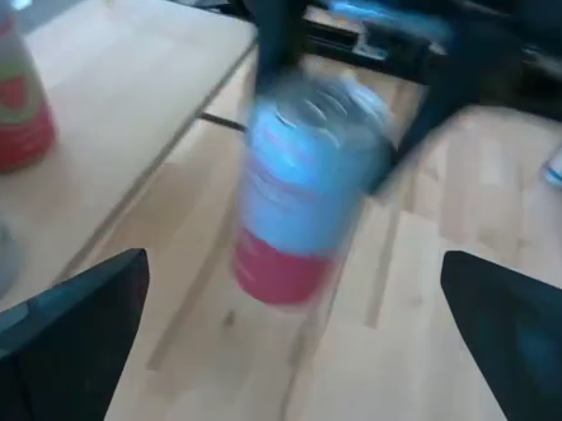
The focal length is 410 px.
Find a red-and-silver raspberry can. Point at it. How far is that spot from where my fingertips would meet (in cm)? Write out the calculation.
Where the fingertips would meet: pixel (297, 268), depth: about 11.0 cm
Red-and-silver raspberry can: pixel (322, 117), depth: about 17.4 cm
Ahead = object depth - fingertip depth = 17.4 - 11.0 = 6.4 cm
Right of the fingertips: about 1.7 cm
Down from the fingertips: about -5.2 cm
Total distance = sqrt(ahead^2 + right^2 + down^2) = sqrt(6.4^2 + 1.7^2 + (-5.2)^2) = 8.4 cm
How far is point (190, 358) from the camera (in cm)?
35.1
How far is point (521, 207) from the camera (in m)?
0.496
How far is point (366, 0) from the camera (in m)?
0.194
